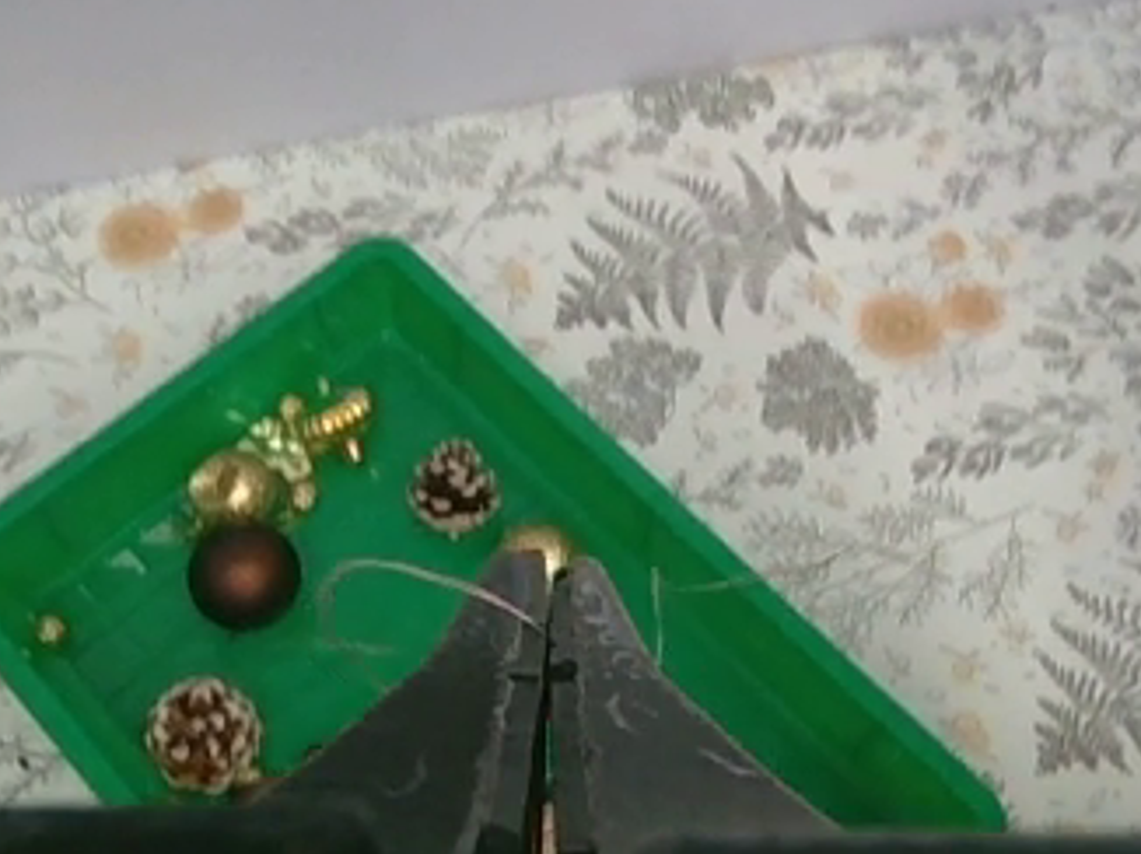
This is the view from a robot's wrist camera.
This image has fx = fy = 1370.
Can you tell me if the dark red bauble at (246, 575) is right or left of the small pinecone at (456, 491) in this shot? Format: JSON
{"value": "left"}
Can you confirm whether the dark red bauble at (246, 575) is narrower than 1 in? Format: JSON
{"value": false}
From this view, does the small pinecone at (456, 491) appear narrower than 0.8 in? Format: JSON
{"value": false}
